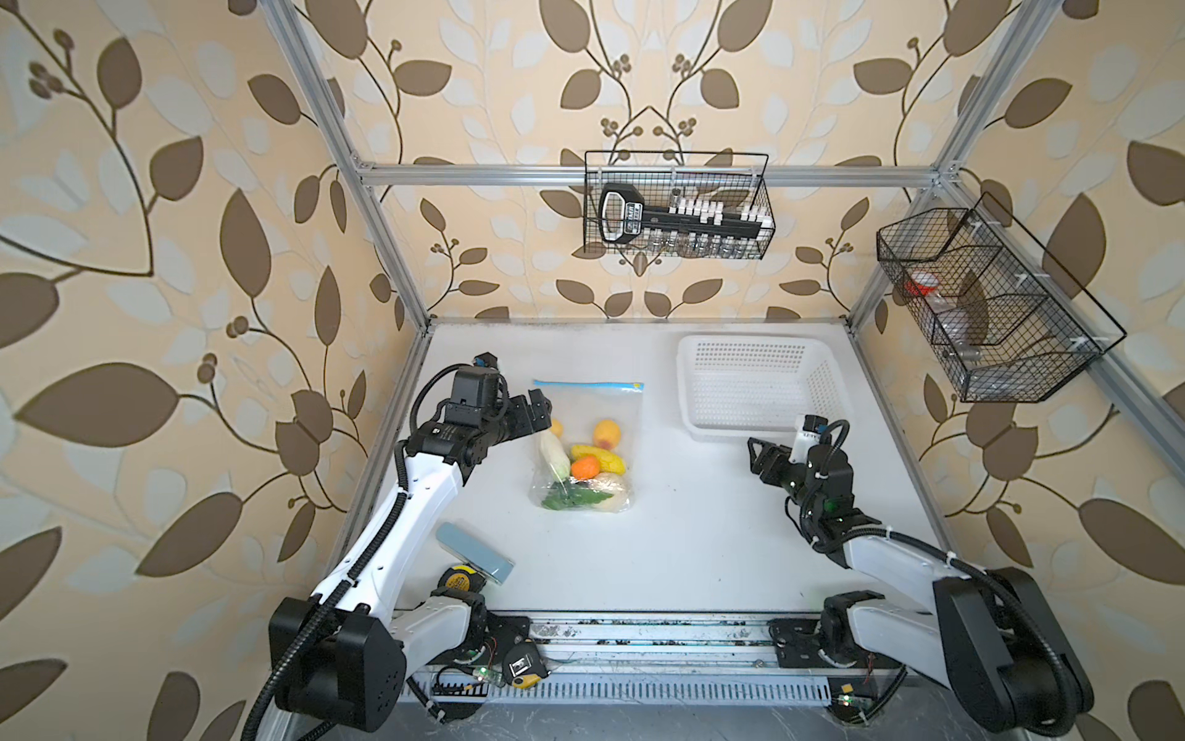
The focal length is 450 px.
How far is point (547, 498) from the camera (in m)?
0.88
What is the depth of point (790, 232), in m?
1.06
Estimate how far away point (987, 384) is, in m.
0.66
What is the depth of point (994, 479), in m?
0.83
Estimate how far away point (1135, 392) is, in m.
0.57
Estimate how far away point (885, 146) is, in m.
0.90
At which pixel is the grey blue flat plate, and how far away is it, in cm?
(469, 548), 85.4 cm
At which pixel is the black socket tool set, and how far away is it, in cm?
(625, 216), 85.6 cm
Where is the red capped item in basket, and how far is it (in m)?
(926, 283), 0.820 m
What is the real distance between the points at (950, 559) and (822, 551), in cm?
19.0
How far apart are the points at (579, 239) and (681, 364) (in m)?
0.36
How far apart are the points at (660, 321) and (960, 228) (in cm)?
67.7
